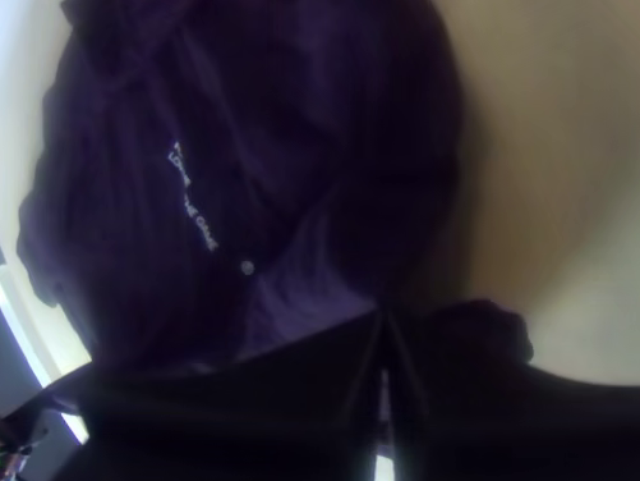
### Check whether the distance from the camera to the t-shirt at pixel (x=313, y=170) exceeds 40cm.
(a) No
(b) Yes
(a) No

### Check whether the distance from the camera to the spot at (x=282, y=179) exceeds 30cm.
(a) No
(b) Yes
(a) No

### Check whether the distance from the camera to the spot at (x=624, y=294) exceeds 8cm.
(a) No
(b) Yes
(b) Yes

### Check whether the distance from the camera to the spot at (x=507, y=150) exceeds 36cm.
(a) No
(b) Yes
(a) No

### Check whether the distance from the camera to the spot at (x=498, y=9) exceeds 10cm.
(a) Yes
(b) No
(a) Yes

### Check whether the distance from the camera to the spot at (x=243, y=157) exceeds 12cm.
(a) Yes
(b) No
(a) Yes

